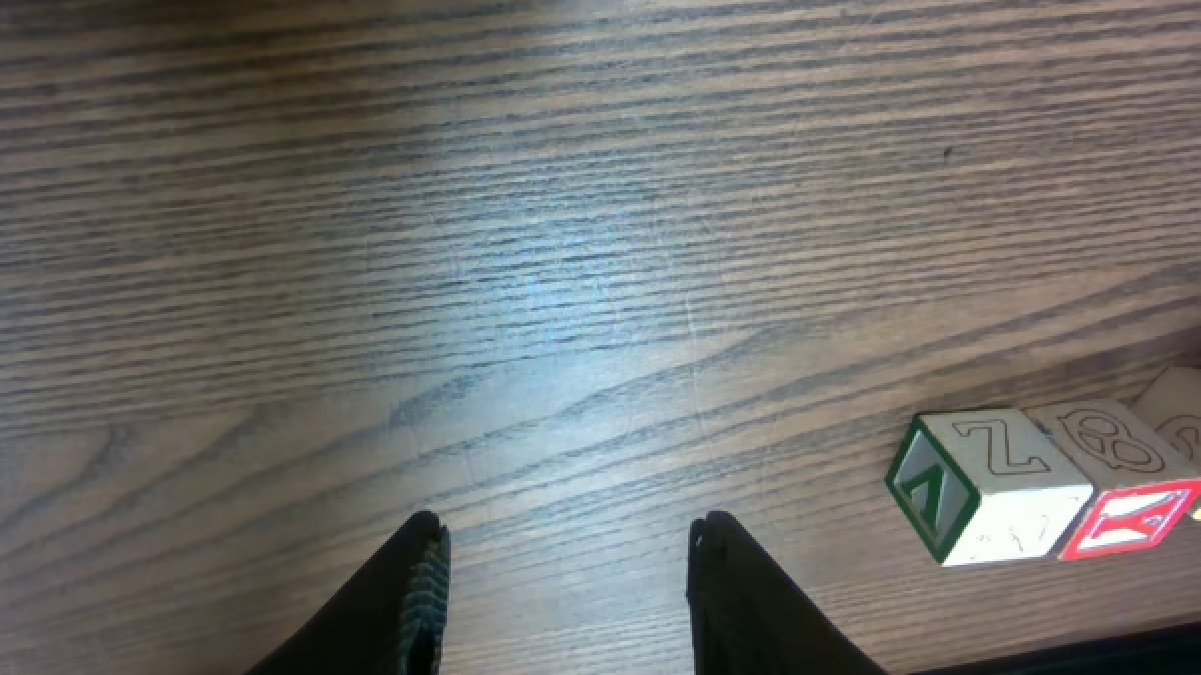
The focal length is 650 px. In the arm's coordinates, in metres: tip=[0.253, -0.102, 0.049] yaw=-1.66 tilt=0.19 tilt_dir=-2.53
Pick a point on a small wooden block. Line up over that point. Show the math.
Small wooden block: pixel (1145, 477)
Where the gripper would land: (526, 314)
Error right in the picture ≈ 0.155 m
Error up in the picture ≈ -0.043 m
Picture right, in the arm's axes = (cos(yaw), sin(yaw)) = (cos(-1.66), sin(-1.66)) = (-0.089, -0.996)
Picture up, in the arm's axes = (-sin(yaw), cos(yaw)) = (0.996, -0.089)
Move = error right × picture right + error up × picture up = 0.155 × (-0.089, -0.996) + (-0.043) × (0.996, -0.089) = (-0.057, -0.151) m
Goal = tip + move = (0.253, -0.102) + (-0.057, -0.151) = (0.196, -0.253) m
Length of the move = √((-0.057)² + (-0.151)²) = 0.161 m
Lined up to begin with (within 0.02 m)? 0.161 ≥ 0.02, so no
